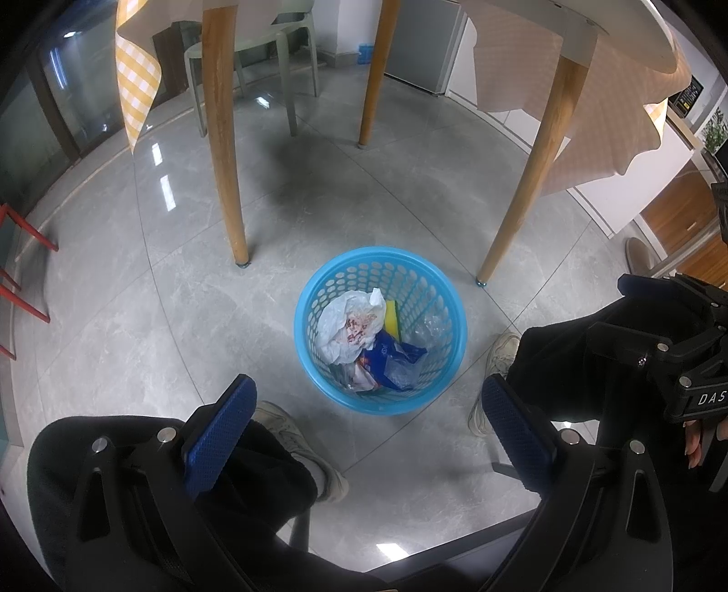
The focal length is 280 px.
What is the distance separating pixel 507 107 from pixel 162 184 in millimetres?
1219

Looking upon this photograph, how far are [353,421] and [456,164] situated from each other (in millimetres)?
967

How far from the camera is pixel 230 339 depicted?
621 mm

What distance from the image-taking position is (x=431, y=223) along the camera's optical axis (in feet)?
2.698

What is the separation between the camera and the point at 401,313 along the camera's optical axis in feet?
1.980

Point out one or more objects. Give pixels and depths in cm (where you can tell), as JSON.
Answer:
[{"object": "crumpled white plastic bag", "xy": [347, 326], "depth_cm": 49.2}, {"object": "draped tablecloth", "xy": [591, 105]}, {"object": "blue wrapper", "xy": [391, 355], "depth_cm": 44.1}, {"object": "blue perforated waste basket", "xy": [436, 291], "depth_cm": 47.5}]

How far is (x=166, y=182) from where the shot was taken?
2.671 feet

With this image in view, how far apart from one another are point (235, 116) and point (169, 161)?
383 mm

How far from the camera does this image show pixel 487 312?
2.364ft

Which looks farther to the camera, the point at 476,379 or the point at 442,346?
the point at 476,379

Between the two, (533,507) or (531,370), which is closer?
(531,370)

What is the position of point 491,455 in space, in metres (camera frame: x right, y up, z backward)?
(0.300, -0.379, -0.566)

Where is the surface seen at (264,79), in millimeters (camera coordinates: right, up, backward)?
(-632, 1331, -1201)

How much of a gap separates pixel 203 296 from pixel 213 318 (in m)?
0.078

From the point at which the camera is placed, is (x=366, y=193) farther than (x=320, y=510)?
Yes

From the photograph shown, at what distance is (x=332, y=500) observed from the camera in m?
0.420

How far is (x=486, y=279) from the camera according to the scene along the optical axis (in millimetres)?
720

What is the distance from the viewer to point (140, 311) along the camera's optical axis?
613mm
